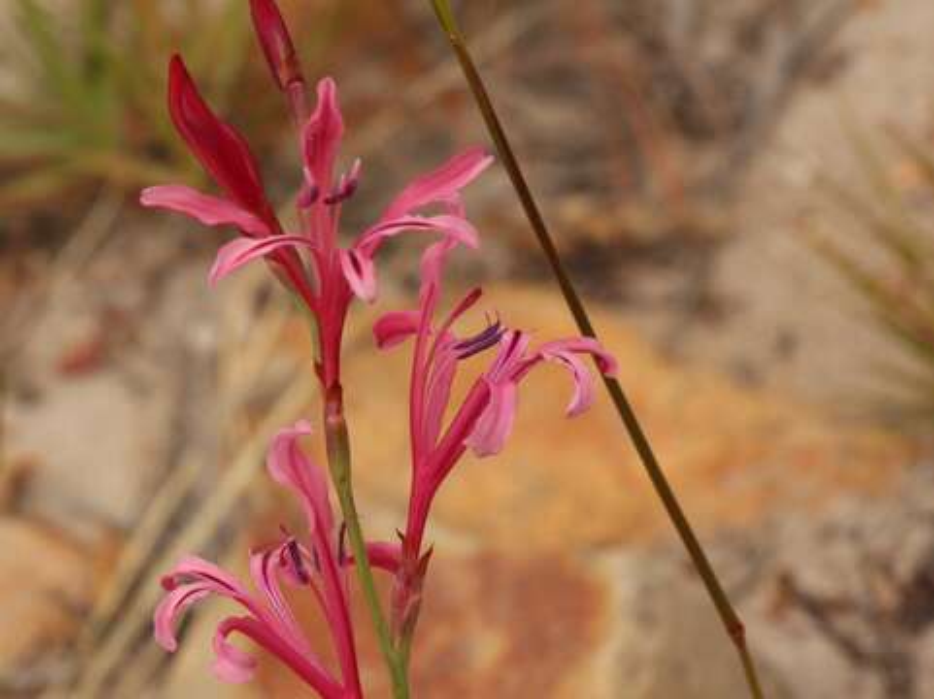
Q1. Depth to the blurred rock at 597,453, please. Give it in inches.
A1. Estimated at 25.9 inches.

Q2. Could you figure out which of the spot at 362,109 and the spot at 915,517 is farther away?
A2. The spot at 362,109 is further.

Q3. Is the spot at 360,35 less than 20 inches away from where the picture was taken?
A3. No.

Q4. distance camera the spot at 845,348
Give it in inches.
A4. I'd say 27.8 inches.

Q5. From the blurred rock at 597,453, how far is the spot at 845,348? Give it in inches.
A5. That's roughly 3.5 inches.

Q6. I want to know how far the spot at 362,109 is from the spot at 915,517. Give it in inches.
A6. Best guess: 11.6 inches.

